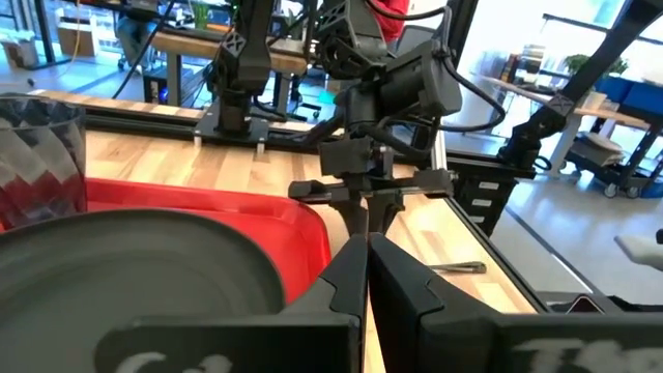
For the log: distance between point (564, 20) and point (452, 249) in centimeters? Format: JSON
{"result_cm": 459.8}
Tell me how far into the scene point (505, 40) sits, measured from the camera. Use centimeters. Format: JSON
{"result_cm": 377.1}
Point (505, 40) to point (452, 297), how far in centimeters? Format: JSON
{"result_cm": 450.6}
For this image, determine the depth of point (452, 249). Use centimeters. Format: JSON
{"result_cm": 44.7}
